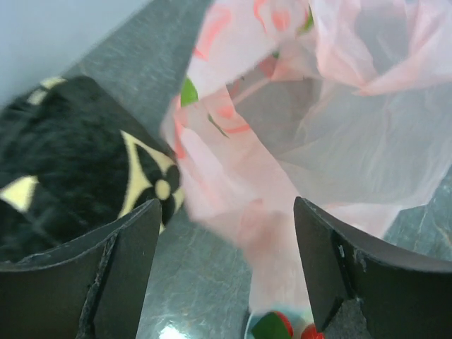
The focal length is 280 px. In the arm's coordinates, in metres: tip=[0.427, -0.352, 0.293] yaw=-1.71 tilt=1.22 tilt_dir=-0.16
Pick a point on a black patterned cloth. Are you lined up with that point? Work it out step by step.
Black patterned cloth: pixel (80, 162)
Spot straight below the gripper: (217, 245)
Error right in the picture ≈ -0.168 m
Error up in the picture ≈ 0.089 m
Picture right, in the arm's axes = (cos(yaw), sin(yaw)) = (cos(-1.71), sin(-1.71)) = (-0.139, -0.990)
Picture up, in the arm's axes = (-sin(yaw), cos(yaw)) = (0.990, -0.139)
Move = error right × picture right + error up × picture up = -0.168 × (-0.139, -0.990) + 0.089 × (0.990, -0.139) = (0.111, 0.154) m
Target = tip + move = (0.427, -0.352) + (0.111, 0.154) = (0.538, -0.198) m
Distance to move = √(0.111² + 0.154²) = 0.190 m
Lined up (within 0.02 m)? 0.190 ≥ 0.02, so no
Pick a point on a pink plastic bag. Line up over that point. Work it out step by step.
Pink plastic bag: pixel (256, 102)
Spot straight below the gripper: (217, 245)
Error right in the picture ≈ 0.064 m
Error up in the picture ≈ 0.236 m
Picture right, in the arm's axes = (cos(yaw), sin(yaw)) = (cos(-1.71), sin(-1.71)) = (-0.139, -0.990)
Picture up, in the arm's axes = (-sin(yaw), cos(yaw)) = (0.990, -0.139)
Move = error right × picture right + error up × picture up = 0.064 × (-0.139, -0.990) + 0.236 × (0.990, -0.139) = (0.225, -0.096) m
Target = tip + move = (0.427, -0.352) + (0.225, -0.096) = (0.652, -0.448) m
Distance to move = √(0.225² + (-0.096)²) = 0.245 m
Lined up before the move (within 0.02 m)? 0.245 ≥ 0.02, so no
